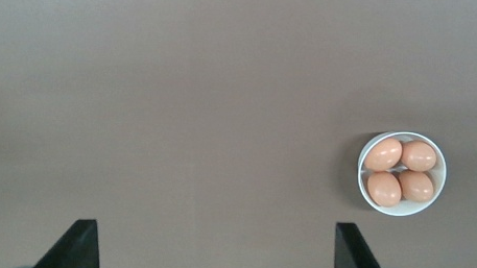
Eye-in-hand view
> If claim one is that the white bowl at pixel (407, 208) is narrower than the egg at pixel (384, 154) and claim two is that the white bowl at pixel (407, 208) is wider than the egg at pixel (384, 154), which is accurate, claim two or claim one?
claim two
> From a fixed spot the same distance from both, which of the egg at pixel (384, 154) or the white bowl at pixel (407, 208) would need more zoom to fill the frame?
the egg
